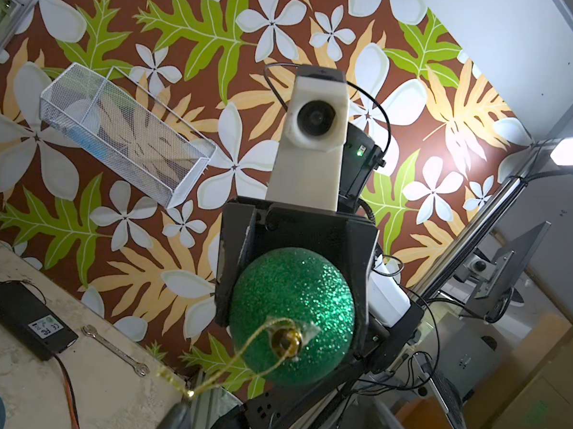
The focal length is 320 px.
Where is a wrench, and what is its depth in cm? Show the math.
Location: (90, 330)
Edge pixels: (83, 326), (147, 373)
Size in pixels = √((147 - 83)² + (373 - 326)²) = 79 px
Real size ≈ 15.0 cm
Distance from the camera = focal length × real size / size in pixels = 320 × 15.0 / 79 = 60.8 cm
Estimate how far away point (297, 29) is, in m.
0.683
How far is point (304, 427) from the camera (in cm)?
79.6
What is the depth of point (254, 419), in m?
0.490
